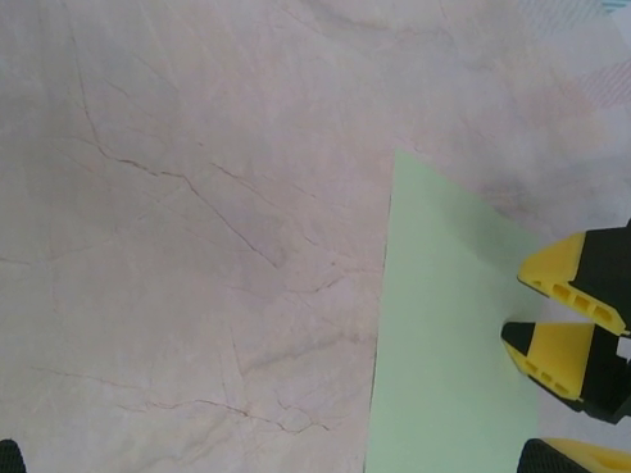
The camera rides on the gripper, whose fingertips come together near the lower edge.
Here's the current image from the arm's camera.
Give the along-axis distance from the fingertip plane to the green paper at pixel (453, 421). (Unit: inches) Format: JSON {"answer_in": 6.9}
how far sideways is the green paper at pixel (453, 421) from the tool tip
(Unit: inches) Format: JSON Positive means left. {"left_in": -4.6}
